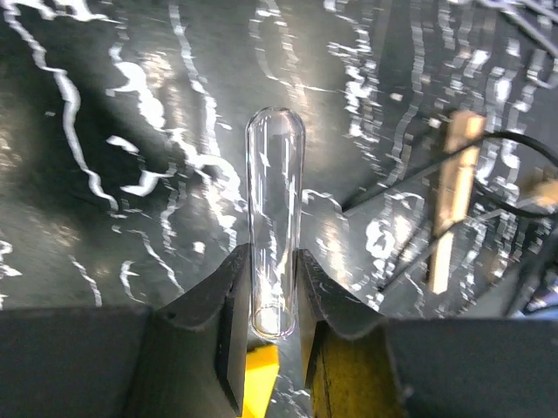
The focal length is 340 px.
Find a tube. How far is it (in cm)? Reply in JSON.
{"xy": [275, 134], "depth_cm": 10.7}
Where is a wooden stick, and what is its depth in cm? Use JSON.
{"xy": [466, 128], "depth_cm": 24.7}
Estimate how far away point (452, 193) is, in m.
0.277
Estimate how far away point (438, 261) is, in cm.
31.5
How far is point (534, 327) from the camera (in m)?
0.034
